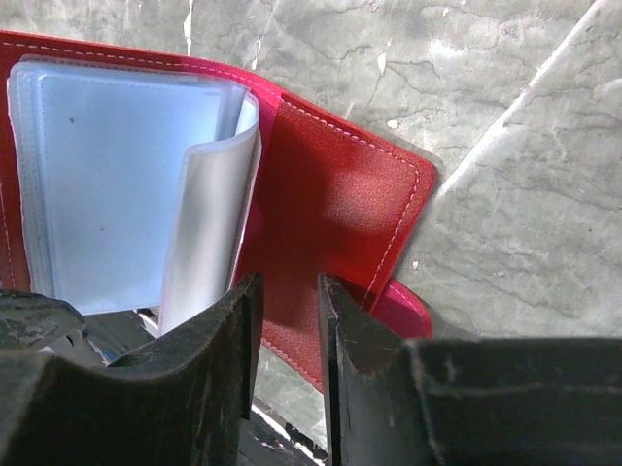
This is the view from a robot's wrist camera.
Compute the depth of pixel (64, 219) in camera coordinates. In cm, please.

Roughly 13.5 centimetres.

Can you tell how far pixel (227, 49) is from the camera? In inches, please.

Roughly 6.0 inches.

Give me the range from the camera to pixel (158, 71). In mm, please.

Roughly 133 millimetres.

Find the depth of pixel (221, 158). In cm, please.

Roughly 12.6 centimetres.

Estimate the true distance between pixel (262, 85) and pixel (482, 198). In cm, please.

Roughly 8.1 centimetres.

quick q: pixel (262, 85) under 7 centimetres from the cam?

No.

